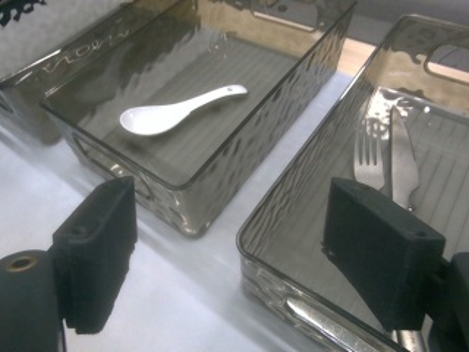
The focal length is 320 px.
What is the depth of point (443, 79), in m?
0.29
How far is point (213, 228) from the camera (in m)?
0.26
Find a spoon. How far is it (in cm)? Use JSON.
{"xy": [151, 121], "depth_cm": 30.5}
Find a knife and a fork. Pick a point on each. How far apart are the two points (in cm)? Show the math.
Knife: pixel (406, 181), depth ≈ 26.1 cm
Fork: pixel (367, 150), depth ≈ 28.5 cm
Offset in the image plane ≈ 3.4 cm
Depth offset = 28.5 − 26.1 = 2.4 cm
Distance = √(offset in the image plane² + depth offset²) = √(3.4² + 2.4²) = 4.2 cm
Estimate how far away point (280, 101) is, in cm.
25.3
